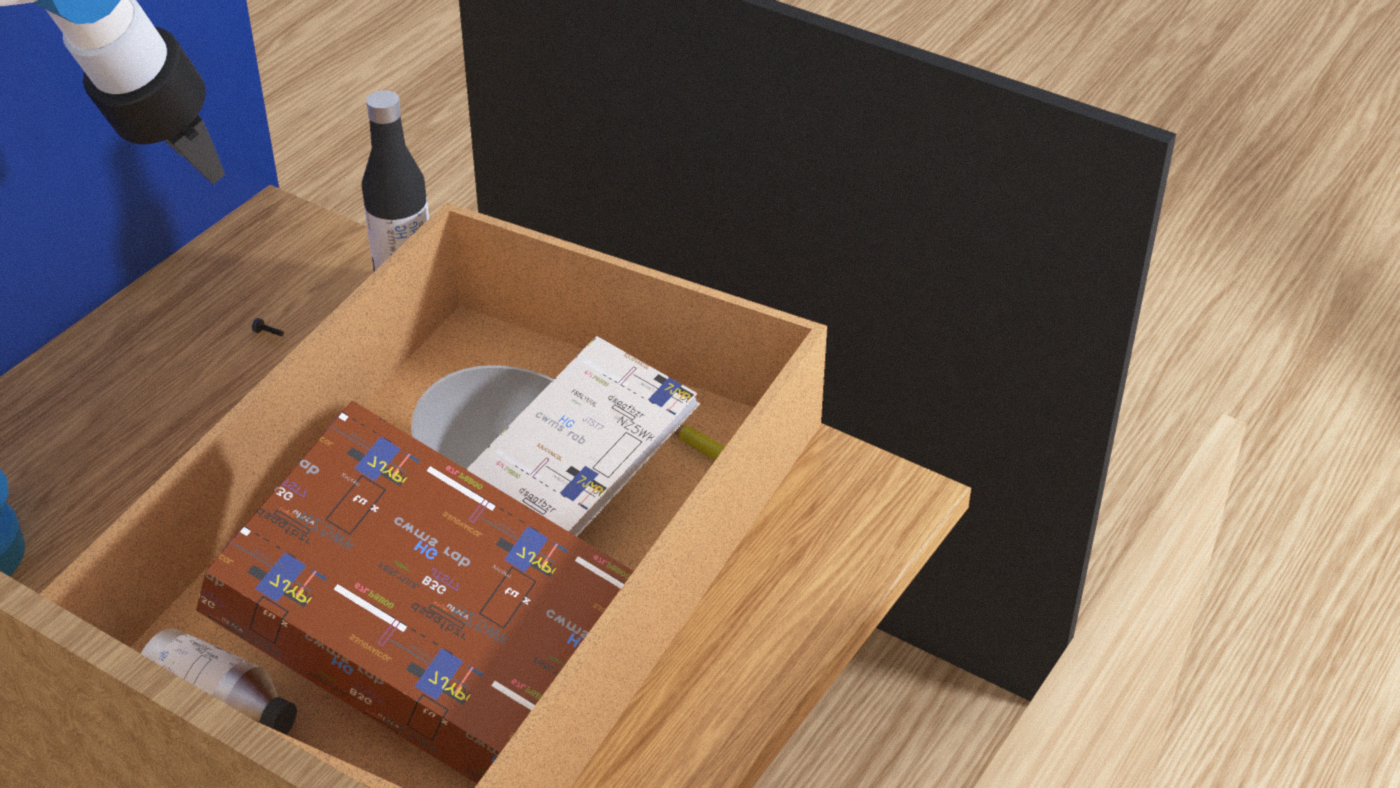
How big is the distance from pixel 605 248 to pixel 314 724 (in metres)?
0.98

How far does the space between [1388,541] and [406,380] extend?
4.831ft

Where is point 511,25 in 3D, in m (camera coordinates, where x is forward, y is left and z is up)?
(2.230, 0.220, 0.430)

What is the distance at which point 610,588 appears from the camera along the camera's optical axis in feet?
5.04

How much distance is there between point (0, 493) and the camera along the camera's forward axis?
1588 mm

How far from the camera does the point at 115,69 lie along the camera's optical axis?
59.94 inches

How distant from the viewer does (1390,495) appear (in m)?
2.68

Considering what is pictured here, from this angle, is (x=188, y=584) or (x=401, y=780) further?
(x=188, y=584)

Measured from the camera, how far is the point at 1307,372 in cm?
287.3

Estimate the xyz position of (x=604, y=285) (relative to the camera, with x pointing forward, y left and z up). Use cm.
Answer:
(178.4, 8.9, 10.1)

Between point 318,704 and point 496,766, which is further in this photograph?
point 318,704

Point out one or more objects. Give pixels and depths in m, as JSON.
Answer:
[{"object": "book", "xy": [585, 435], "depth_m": 1.642}, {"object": "bottle", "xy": [390, 181], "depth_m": 1.796}]

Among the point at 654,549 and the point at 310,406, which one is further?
the point at 310,406

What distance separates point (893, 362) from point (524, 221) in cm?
53.1

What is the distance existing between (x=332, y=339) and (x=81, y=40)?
345mm

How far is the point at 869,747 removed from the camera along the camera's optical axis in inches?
92.48

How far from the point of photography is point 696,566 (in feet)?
5.17

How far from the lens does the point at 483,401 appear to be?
1724 millimetres
